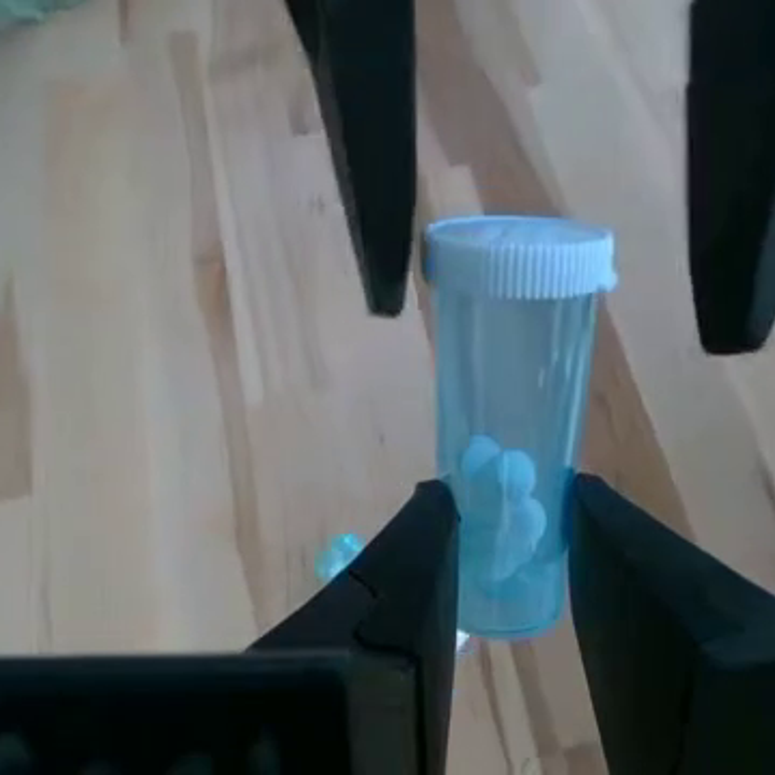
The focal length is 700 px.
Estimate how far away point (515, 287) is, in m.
0.088
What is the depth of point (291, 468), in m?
0.303
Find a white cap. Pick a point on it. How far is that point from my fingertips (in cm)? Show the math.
Where the fingertips would meet: at (516, 507), depth ≈ 10.9 cm
White cap: at (500, 257), depth ≈ 8.7 cm
Forward = object depth − fingertip depth = 8.7 − 10.9 = -2.2 cm
Right of the fingertips ≈ -0.4 cm
Down from the fingertips ≈ -3.5 cm
Straight-line distance = √(forward² + right² + down²) = √((-2.2)² + (-0.4)² + (-3.5)²) = 4.2 cm
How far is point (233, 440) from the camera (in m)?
0.309
